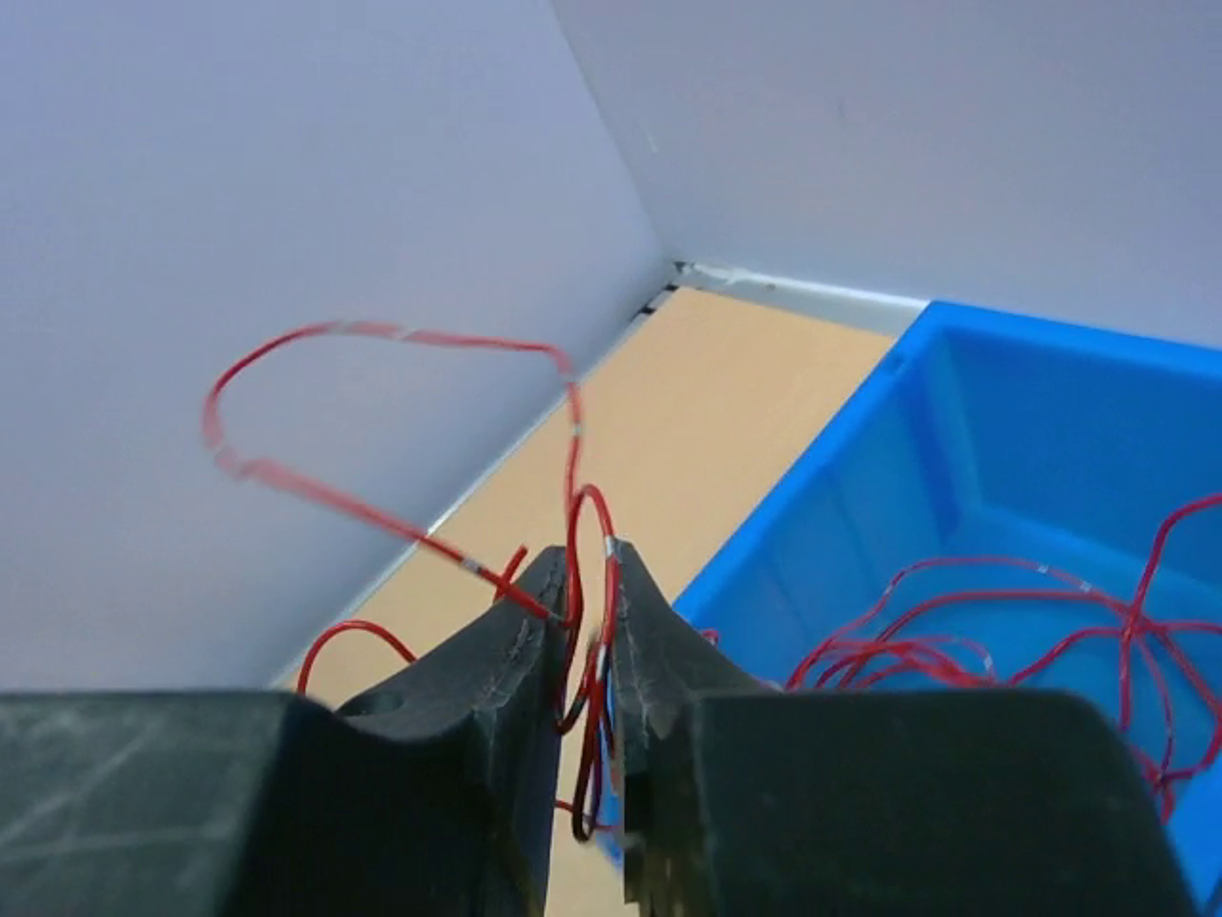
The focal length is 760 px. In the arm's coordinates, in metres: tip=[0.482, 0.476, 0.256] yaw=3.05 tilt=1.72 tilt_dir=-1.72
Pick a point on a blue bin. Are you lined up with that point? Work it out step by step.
Blue bin: at (1041, 440)
Where the gripper would land if it went straight down: (833, 911)
Offset right in the picture ≈ 0.131 m
Offset up in the picture ≈ 0.137 m
Picture right, in the arm's axes = (cos(yaw), sin(yaw)) = (cos(3.05), sin(3.05)) = (-0.996, 0.091)
Picture up, in the arm's axes = (-sin(yaw), cos(yaw)) = (-0.091, -0.996)
Move = offset right * picture right + offset up * picture up = 0.131 * (-0.996, 0.091) + 0.137 * (-0.091, -0.996) = (-0.143, -0.125) m
New position = tip + move = (0.482, 0.476) + (-0.143, -0.125) = (0.339, 0.351) m
Length of the move = sqrt((-0.143)^2 + (-0.125)^2) = 0.190 m
Lined up (within 0.02 m)? 0.190 >= 0.02, so no
